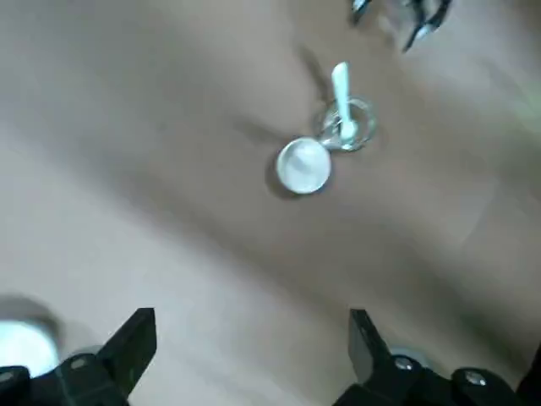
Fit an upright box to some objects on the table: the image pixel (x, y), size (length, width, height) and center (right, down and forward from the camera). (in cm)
white round object: [303, 166], [8.7, 8.3, 1.6], [5.1, -5.7, 51.7] cm

